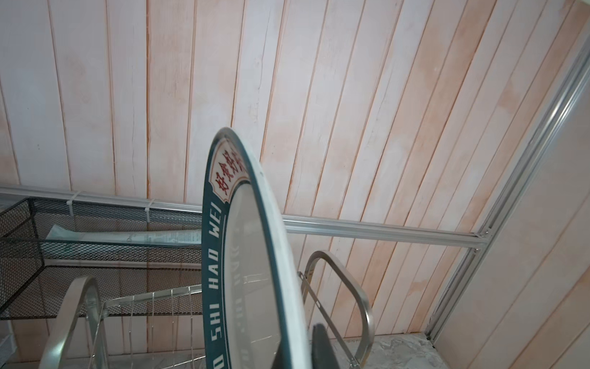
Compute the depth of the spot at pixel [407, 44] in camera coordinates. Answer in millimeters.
Looks like 499 millimeters.

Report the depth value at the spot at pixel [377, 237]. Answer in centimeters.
61.4 centimeters or so.

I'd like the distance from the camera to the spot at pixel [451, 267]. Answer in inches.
29.9 inches from the camera.

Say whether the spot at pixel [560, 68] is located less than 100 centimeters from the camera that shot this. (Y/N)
Y

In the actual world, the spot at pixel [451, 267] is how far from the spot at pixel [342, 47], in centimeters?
It comes to 71.2 centimeters.

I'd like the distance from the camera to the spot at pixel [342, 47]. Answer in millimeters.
477 millimeters.

